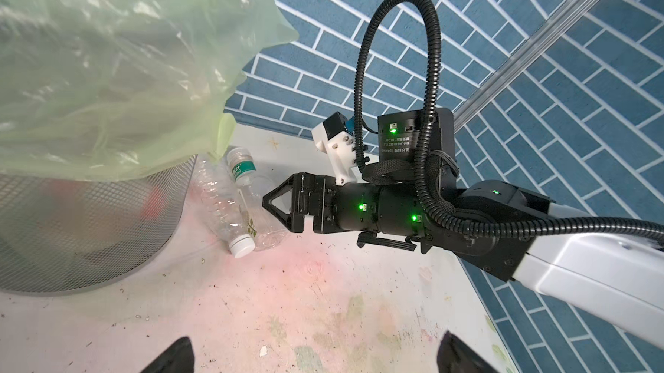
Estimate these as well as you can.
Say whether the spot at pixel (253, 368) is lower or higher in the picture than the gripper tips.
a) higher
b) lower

b

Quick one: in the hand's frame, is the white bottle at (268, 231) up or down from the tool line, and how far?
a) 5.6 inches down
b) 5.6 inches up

a

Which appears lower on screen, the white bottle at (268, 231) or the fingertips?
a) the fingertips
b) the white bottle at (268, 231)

a

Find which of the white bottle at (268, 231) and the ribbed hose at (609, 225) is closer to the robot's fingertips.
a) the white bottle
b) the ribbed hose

b

